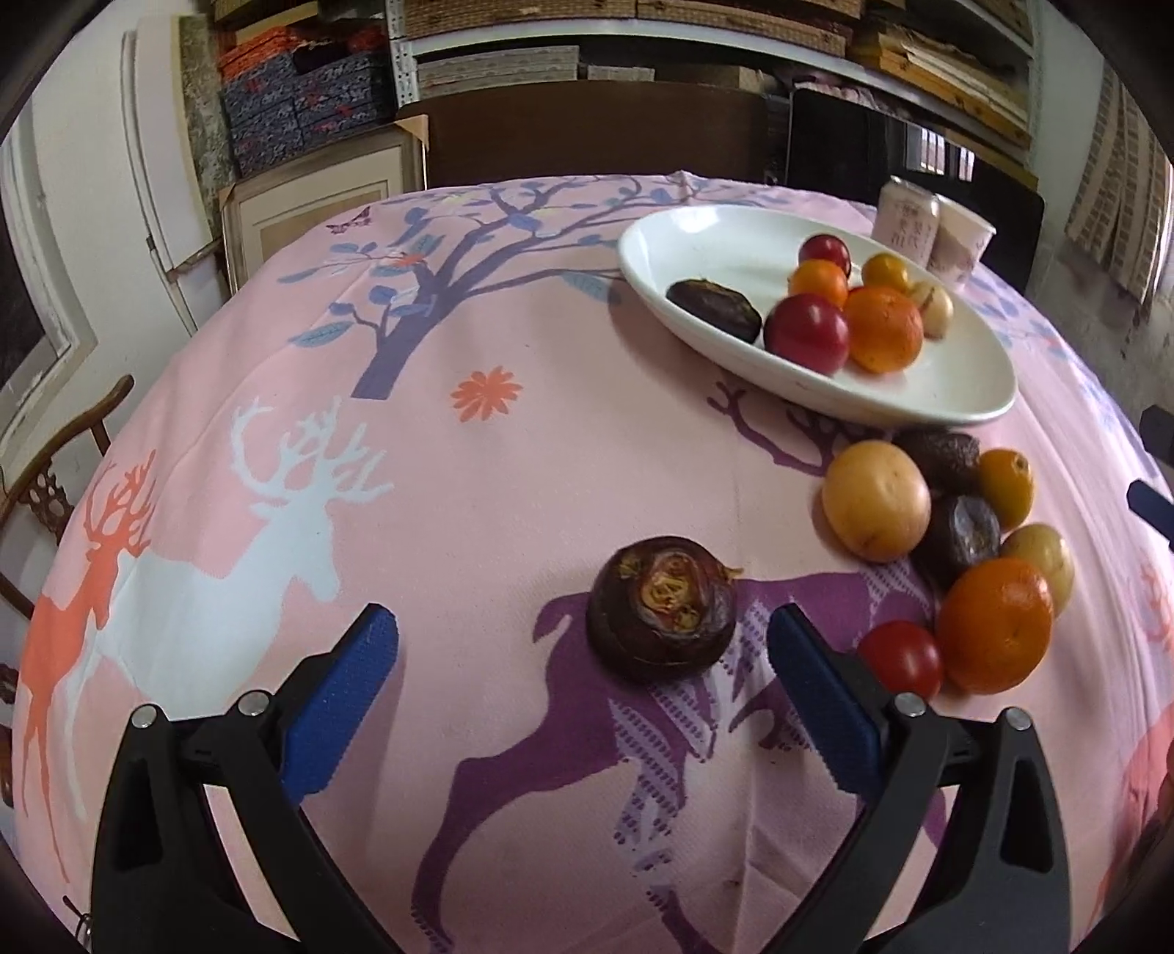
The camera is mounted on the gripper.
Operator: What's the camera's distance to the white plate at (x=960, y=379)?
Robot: about 8 in
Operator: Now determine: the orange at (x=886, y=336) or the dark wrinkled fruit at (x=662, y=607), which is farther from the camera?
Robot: the orange
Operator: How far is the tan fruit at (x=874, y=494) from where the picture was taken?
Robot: about 5 in
